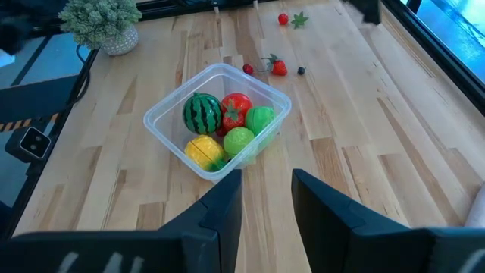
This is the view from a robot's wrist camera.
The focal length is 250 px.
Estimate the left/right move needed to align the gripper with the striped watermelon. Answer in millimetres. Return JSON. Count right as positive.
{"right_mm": -79}
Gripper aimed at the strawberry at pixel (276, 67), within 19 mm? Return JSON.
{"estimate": false}
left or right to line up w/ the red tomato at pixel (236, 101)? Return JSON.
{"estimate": "left"}
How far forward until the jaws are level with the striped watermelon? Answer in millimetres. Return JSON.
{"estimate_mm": 266}
